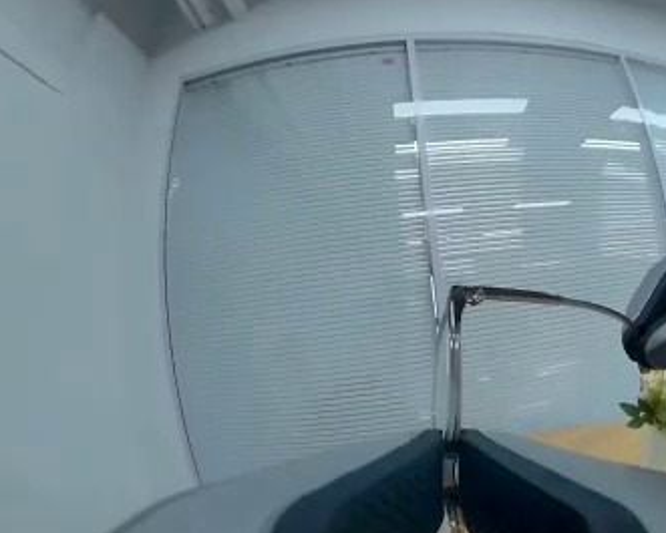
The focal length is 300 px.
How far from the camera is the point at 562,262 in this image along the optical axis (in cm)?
88.4

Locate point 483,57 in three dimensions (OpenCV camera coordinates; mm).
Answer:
(568, -923, 1053)

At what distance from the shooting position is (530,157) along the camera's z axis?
957mm

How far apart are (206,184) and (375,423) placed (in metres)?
1.13

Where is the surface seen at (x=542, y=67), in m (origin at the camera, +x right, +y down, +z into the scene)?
(0.828, -0.915, 0.983)

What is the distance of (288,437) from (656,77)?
2402 mm

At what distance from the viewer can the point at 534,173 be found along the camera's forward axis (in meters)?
0.95

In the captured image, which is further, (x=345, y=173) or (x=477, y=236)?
(x=345, y=173)

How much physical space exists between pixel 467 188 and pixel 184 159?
117.6 cm

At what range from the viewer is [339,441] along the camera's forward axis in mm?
1033

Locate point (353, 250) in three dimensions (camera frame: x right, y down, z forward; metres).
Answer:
(0.068, -0.057, 1.091)

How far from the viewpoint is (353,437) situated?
3.354ft

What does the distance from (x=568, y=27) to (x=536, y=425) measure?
6.065ft

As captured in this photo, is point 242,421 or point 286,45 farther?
point 286,45

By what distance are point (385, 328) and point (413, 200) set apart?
471 millimetres

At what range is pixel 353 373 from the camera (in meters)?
1.04

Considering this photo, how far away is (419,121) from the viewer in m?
1.08

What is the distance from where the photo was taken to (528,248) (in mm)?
925

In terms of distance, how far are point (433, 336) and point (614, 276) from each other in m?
0.76

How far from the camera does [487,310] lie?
941 millimetres
